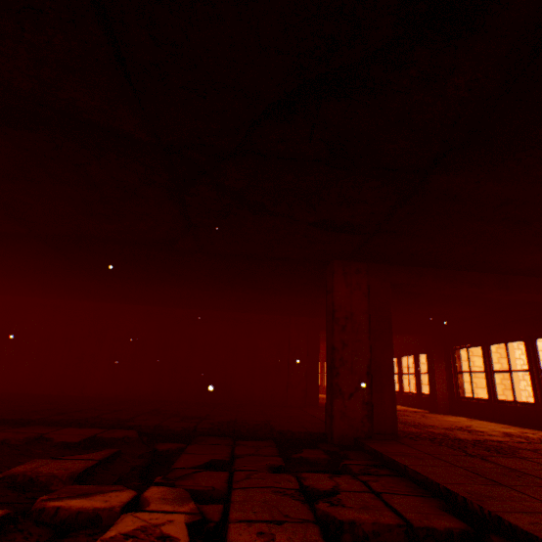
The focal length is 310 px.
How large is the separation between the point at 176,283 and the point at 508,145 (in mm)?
6184

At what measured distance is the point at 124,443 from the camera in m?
3.72

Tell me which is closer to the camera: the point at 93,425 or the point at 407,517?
the point at 407,517

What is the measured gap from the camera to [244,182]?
3291 mm

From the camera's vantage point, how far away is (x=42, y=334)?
29.9 ft

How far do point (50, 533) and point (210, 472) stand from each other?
1295 millimetres

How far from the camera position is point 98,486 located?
2.05 m

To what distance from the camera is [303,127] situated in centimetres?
259

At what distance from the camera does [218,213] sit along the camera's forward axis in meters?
3.95

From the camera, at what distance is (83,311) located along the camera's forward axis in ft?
30.9

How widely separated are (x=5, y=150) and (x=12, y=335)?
8.17 meters

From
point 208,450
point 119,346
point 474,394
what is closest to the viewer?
point 208,450

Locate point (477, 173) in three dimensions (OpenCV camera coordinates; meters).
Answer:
(1.93, -0.90, 2.93)

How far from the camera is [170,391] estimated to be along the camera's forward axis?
29.1 feet

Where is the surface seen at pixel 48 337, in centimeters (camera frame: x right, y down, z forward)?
(-644, 193, 910)

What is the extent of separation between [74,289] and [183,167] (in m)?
6.62

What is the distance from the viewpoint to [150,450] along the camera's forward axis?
3.30 metres

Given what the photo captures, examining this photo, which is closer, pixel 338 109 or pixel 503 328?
pixel 338 109

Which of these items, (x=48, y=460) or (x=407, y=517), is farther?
(x=48, y=460)

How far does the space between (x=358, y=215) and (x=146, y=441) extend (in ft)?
12.7

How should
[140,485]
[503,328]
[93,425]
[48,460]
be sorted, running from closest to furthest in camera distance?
[140,485] → [48,460] → [93,425] → [503,328]

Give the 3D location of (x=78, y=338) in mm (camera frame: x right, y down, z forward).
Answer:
(-5603, 2002, 9148)

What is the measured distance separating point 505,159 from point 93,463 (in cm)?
439
